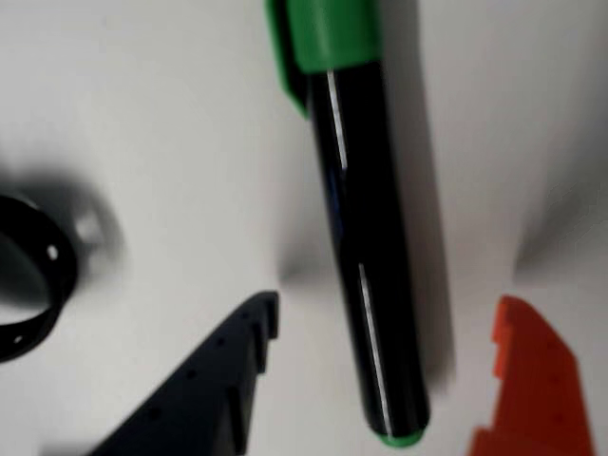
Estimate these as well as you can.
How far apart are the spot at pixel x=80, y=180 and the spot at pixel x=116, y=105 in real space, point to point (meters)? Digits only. 0.013
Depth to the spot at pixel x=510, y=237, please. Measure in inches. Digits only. 4.3
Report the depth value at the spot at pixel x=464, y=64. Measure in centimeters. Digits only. 9.9
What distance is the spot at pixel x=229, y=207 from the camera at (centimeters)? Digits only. 11.2
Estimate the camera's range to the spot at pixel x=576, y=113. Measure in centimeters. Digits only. 10.0
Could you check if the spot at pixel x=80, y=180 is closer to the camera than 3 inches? no
